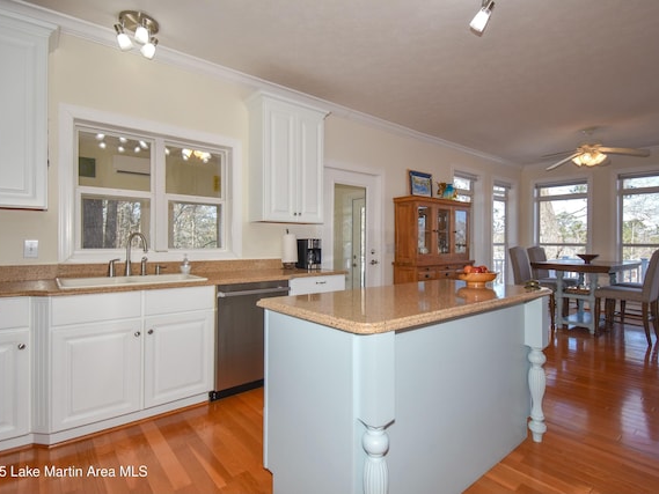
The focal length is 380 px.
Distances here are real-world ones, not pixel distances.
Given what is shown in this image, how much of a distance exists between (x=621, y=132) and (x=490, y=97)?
2411 millimetres

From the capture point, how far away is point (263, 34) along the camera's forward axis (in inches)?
103

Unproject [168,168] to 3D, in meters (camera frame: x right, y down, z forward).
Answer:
(-1.30, -0.64, 3.08)

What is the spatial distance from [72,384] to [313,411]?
1537 millimetres

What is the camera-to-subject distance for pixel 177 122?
9.82 feet

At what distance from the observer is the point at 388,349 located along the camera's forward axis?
1262 millimetres

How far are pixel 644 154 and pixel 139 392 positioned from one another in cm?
504

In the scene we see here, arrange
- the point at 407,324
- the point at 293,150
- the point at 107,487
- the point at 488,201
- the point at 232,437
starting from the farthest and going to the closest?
the point at 488,201
the point at 293,150
the point at 232,437
the point at 107,487
the point at 407,324

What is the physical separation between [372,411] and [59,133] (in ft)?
8.66

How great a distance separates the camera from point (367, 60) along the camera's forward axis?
9.75 feet

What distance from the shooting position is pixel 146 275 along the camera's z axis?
2781 mm

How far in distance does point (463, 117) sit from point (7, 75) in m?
4.02

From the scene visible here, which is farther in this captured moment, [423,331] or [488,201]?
[488,201]

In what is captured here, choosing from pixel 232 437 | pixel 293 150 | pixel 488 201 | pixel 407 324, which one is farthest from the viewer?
pixel 488 201

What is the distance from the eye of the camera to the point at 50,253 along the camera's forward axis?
2499 mm

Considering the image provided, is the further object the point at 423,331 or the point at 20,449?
the point at 20,449

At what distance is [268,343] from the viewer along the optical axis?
1.72 metres

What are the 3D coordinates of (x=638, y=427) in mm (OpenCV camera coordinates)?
(1909, 1115, 2301)

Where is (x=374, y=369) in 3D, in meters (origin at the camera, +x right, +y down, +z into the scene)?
(0.15, 0.40, 1.24)

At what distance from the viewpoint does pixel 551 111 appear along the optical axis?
4.03 meters

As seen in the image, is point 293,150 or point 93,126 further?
point 293,150

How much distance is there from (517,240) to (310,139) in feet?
16.4

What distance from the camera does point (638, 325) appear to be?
4938 mm
